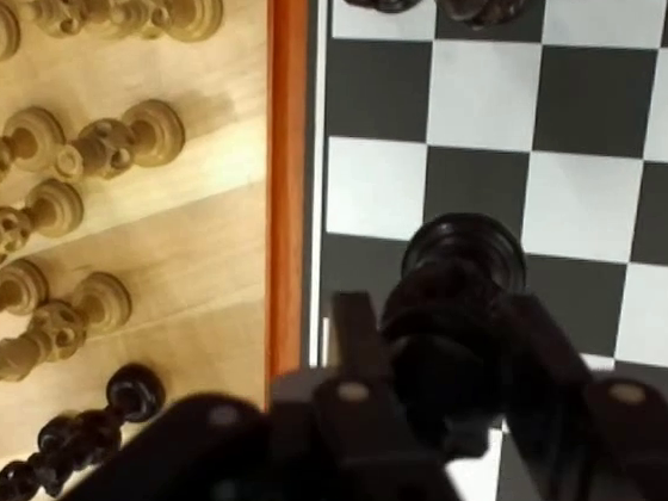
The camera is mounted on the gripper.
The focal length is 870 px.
| farther from camera (the spot at pixel <455, 432> vs the spot at pixel <123, 48>) | the spot at pixel <123, 48> |
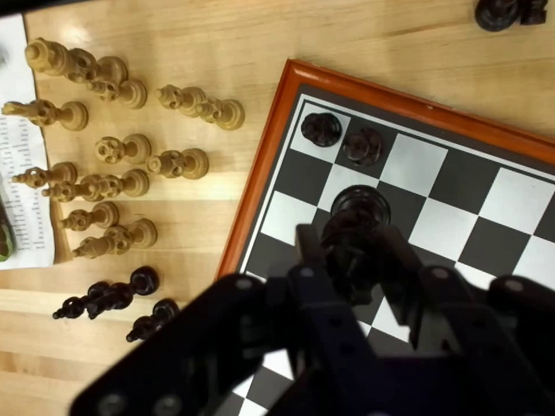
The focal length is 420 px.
| farther from camera (the spot at pixel <409, 297> vs the chessboard at <481, 231>) | the chessboard at <481, 231> |
